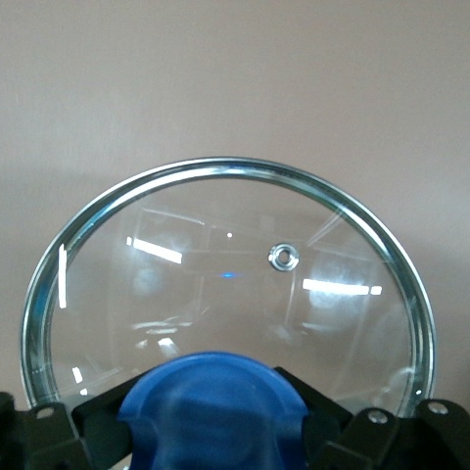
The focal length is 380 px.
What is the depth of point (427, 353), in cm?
16.5
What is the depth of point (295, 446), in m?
0.090
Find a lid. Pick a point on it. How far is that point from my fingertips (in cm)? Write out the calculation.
Where the fingertips would meet: pixel (223, 382), depth ≈ 16.4 cm
Lid: pixel (245, 257), depth ≈ 31.6 cm
Forward = object depth − fingertip depth = 31.6 − 16.4 = 15.2 cm
Right of the fingertips ≈ 0.9 cm
Down from the fingertips ≈ -4.7 cm
Distance = √(forward² + right² + down²) = √(15.2² + 0.9² + (-4.7)²) = 15.9 cm
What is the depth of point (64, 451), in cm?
9.0
